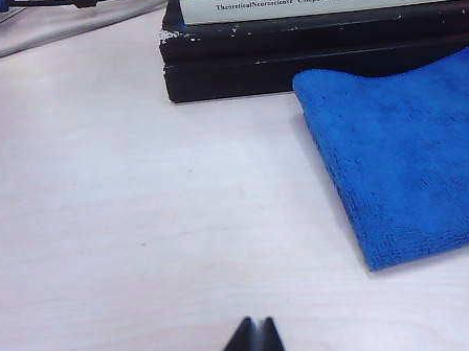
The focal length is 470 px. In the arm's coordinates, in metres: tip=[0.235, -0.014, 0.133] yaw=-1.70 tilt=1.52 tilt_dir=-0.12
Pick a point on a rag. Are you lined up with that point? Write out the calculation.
Rag: at (450, 148)
Where the gripper would land if lowered straight down: below the picture
Gap right in the picture: about 0.089 m
Gap up in the picture: about 0.184 m
Picture right, in the arm's axes = (cos(yaw), sin(yaw)) = (cos(-1.70), sin(-1.70)) = (-0.129, -0.992)
Picture up, in the arm's axes = (-sin(yaw), cos(yaw)) = (0.992, -0.129)
Move = gap right * picture right + gap up * picture up = 0.089 * (-0.129, -0.992) + 0.184 * (0.992, -0.129) = (0.171, -0.112) m
Target = tip + move = (0.235, -0.014) + (0.171, -0.112) = (0.406, -0.126) m
Length of the move = sqrt(0.171^2 + (-0.112)^2) = 0.204 m
Lined up (within 0.02 m)? 0.204 >= 0.02, so no
